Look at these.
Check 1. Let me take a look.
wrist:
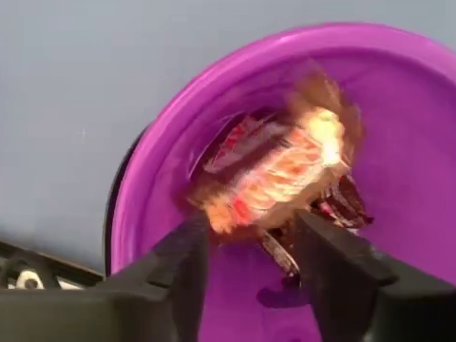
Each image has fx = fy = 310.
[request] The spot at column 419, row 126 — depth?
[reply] 5.5 inches
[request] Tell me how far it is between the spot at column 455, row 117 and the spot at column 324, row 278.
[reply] 3.7 inches
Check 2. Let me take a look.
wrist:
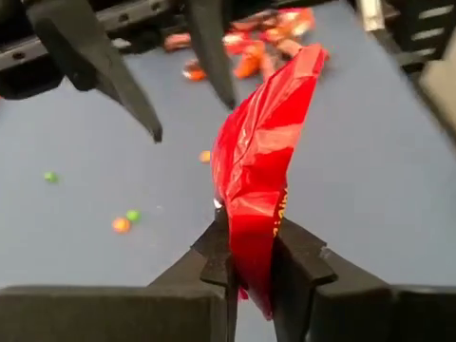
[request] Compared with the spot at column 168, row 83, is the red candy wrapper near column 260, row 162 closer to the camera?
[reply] yes
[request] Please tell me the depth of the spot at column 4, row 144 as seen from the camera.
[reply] 19.4 inches
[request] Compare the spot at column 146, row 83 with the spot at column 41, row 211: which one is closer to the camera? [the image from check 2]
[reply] the spot at column 41, row 211
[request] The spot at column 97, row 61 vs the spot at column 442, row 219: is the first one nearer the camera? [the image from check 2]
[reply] yes
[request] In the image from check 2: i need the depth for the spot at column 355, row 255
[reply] 11.5 inches
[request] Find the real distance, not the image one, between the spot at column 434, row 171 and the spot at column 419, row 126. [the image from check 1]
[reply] 1.0 inches
